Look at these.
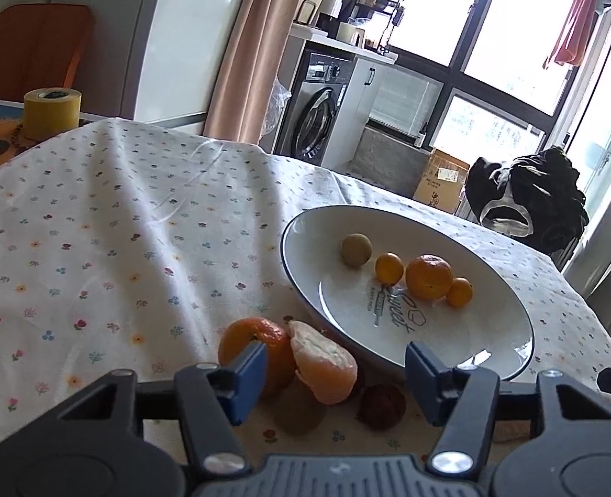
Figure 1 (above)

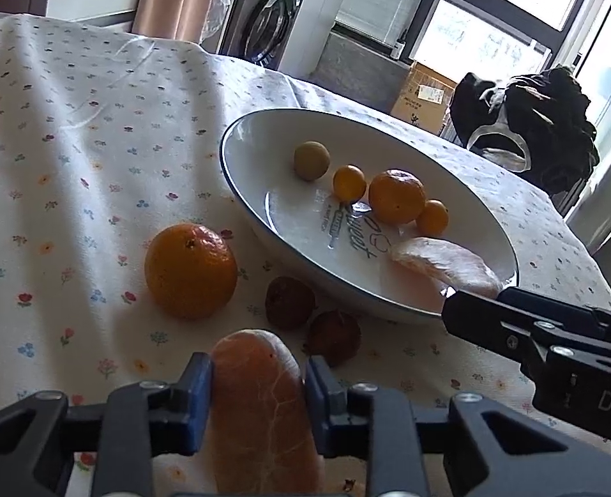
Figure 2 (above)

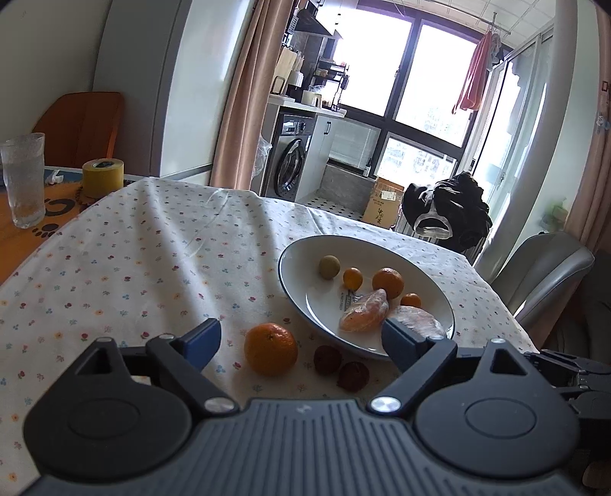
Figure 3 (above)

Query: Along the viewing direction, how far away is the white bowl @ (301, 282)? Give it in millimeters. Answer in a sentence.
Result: The depth is 313mm.
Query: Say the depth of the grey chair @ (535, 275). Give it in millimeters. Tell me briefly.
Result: Roughly 895mm.
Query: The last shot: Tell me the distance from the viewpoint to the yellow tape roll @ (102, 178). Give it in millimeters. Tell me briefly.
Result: Roughly 374mm from the viewpoint.
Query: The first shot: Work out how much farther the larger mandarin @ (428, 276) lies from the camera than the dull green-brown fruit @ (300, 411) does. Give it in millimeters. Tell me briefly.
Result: Close to 115mm.
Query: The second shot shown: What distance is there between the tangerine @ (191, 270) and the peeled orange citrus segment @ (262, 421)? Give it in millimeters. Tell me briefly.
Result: Somewhere around 94mm.
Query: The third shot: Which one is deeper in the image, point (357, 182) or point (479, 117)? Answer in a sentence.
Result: It would be point (357, 182).
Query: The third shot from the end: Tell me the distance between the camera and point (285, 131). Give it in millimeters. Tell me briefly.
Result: 1692mm from the camera.
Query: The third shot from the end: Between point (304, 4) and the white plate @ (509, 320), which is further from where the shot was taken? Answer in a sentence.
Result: Point (304, 4) is the farther one.
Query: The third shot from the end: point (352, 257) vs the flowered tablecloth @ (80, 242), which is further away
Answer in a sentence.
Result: Point (352, 257) sits farther back.
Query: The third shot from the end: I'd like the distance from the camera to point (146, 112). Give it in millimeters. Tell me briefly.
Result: 924mm, roughly.
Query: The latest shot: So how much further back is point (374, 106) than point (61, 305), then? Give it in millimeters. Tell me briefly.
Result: 2331mm farther.
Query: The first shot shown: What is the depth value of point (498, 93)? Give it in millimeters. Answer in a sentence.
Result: The depth is 2351mm.
